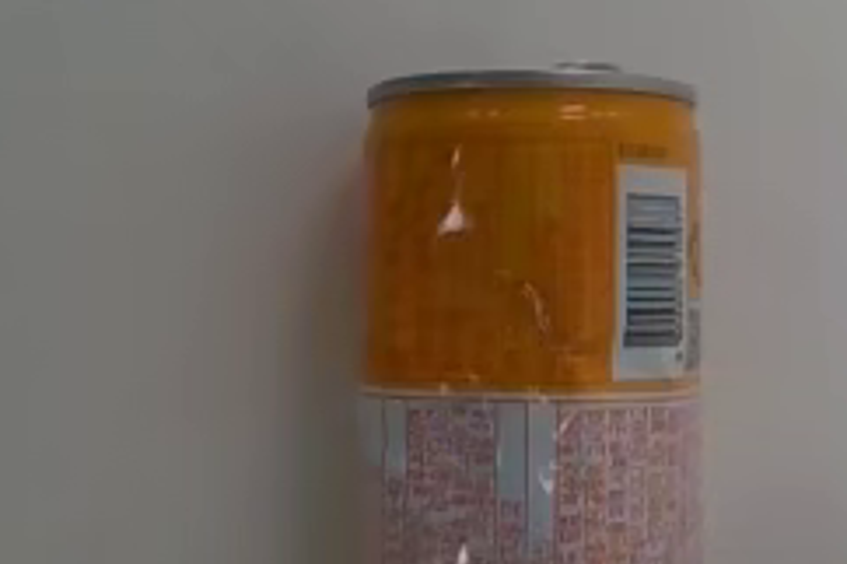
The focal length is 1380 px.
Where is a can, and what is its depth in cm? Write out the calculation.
Pixel: (533, 292)
Edges: (369, 532), (698, 529)
Size in pixels = sqrt((698 - 369)**2 + (532 - 529)**2) = 329 px
Actual size ~ 4.9 cm
Distance = focal length * actual size / size in pixels = 1380 * 4.9 / 329 = 20.6 cm
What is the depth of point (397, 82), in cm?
20.1
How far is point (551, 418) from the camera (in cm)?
19.3
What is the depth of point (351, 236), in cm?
23.4
